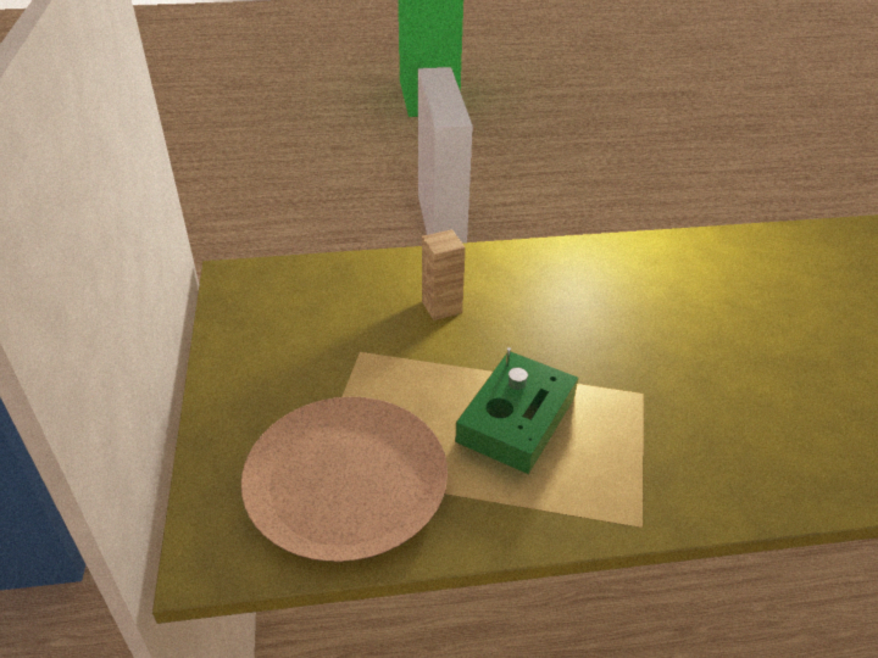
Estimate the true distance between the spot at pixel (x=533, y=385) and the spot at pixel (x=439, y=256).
0.257 m
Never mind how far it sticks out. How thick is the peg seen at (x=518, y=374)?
0.026 m
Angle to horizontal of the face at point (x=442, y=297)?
90 deg
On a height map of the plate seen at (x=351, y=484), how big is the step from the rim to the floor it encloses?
0.020 m
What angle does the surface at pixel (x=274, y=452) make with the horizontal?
24 deg
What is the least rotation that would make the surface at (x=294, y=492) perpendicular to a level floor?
90 deg
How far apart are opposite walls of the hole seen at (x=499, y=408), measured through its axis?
0.040 m
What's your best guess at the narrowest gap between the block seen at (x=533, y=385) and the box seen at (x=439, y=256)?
0.154 m
